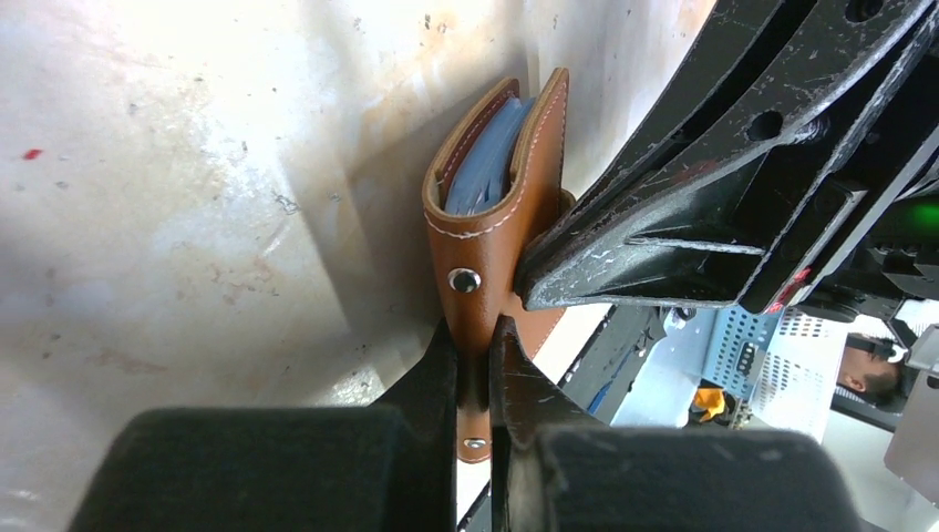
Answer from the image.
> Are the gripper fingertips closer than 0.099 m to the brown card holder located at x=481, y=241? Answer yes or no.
yes
